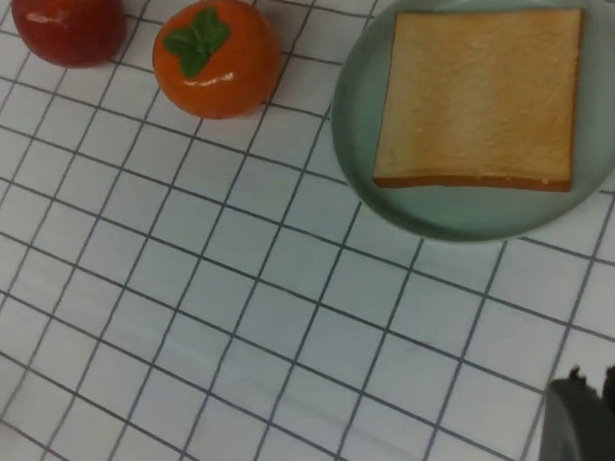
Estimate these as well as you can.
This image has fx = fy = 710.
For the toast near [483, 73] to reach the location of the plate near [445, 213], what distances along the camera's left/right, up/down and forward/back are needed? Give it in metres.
left by 0.019 / down by 0.081 / forward by 0.016
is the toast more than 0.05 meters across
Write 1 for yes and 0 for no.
1
